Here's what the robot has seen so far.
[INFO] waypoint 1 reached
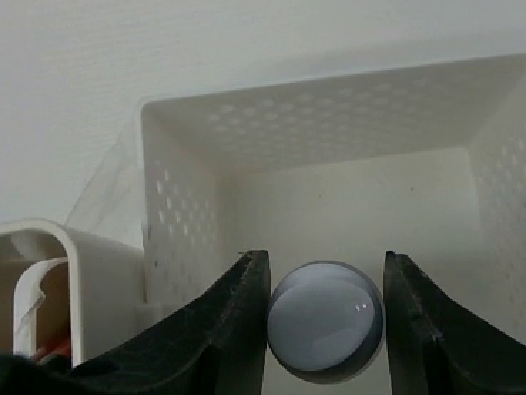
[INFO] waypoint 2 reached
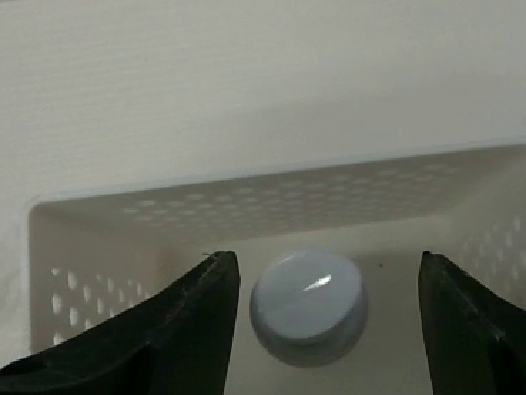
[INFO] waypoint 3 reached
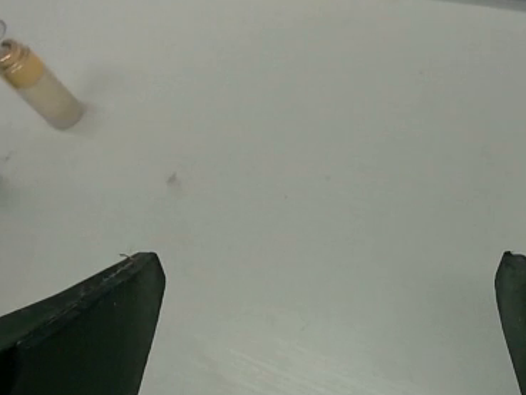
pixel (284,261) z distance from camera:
445 millimetres
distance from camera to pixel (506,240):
399 millimetres
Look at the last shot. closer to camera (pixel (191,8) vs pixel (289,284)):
pixel (289,284)
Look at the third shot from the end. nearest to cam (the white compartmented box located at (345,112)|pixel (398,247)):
the white compartmented box located at (345,112)
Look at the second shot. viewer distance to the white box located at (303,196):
150 millimetres
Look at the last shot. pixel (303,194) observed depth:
468 millimetres
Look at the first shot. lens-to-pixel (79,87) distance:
273 millimetres
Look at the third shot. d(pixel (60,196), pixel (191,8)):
243 millimetres
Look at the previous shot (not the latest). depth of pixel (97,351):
86 millimetres
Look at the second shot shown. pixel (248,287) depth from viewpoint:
217 millimetres
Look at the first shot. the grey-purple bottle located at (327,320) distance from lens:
122 millimetres
